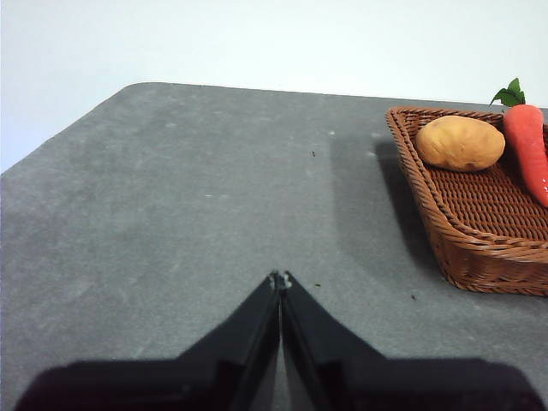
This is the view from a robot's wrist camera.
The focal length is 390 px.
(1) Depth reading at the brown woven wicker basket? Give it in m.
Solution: 0.254 meters
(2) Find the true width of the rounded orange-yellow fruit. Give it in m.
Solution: 0.060 meters
